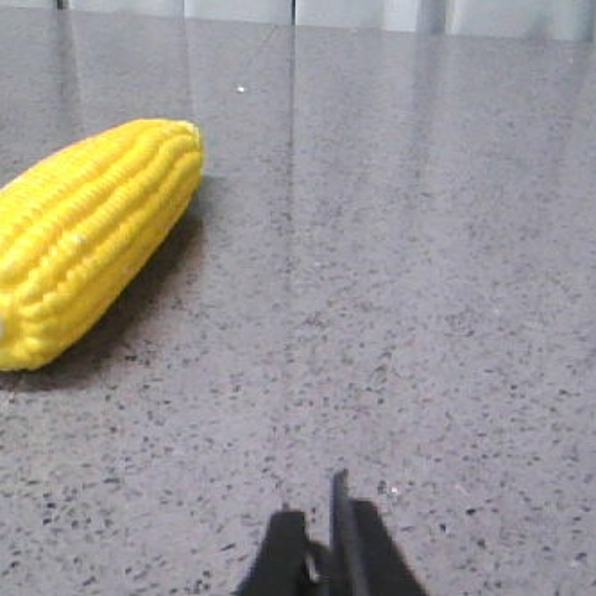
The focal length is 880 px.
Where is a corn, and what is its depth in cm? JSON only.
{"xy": [31, 265], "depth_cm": 25.1}
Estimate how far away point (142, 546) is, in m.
0.211
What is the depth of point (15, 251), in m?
0.250
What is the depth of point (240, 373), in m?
0.277
